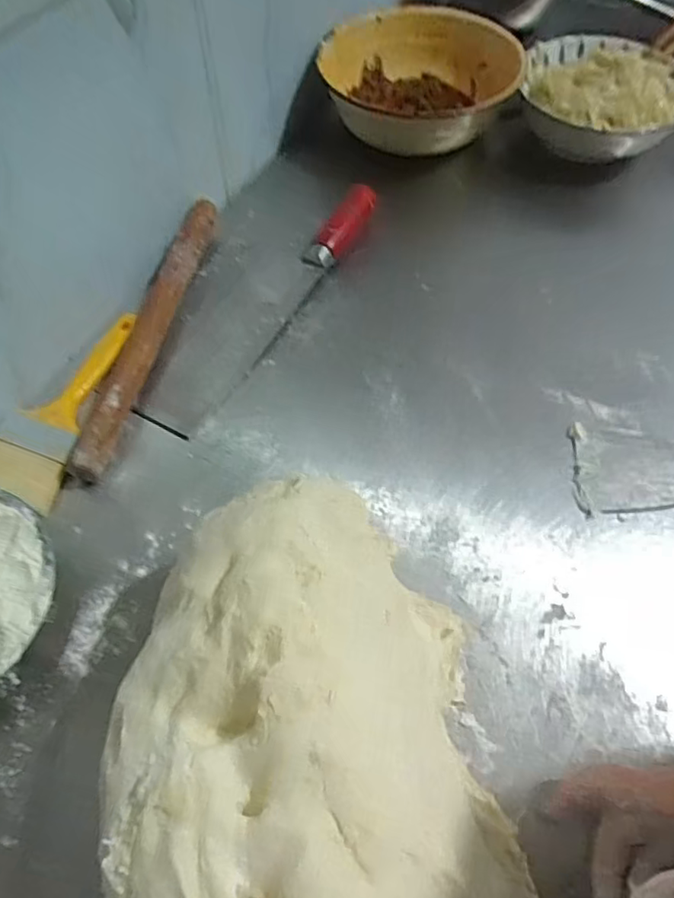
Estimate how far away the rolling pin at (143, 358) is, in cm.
51.0
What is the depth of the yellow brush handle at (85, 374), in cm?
50.4
